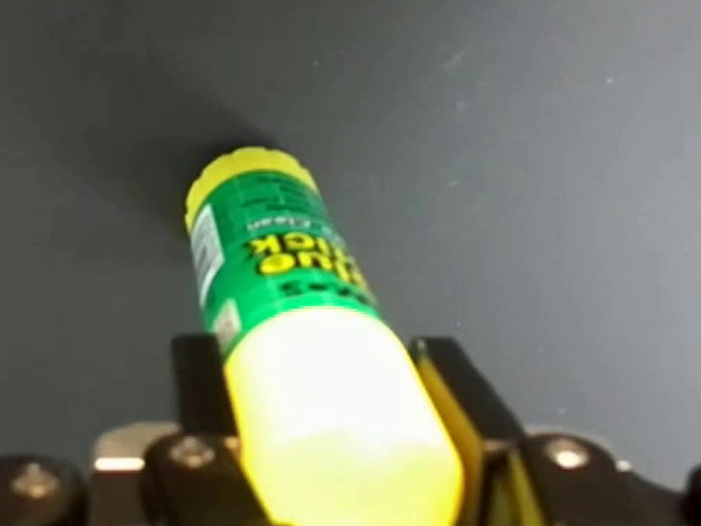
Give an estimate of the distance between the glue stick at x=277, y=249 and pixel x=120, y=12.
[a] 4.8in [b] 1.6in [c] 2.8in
[c]
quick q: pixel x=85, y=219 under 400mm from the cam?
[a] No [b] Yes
[b]
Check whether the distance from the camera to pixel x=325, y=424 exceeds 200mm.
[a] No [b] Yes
[a]
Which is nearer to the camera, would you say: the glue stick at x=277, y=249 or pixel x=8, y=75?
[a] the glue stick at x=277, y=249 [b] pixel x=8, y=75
[a]
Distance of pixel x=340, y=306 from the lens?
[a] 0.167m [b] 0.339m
[a]
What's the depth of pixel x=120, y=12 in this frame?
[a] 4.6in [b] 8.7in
[b]
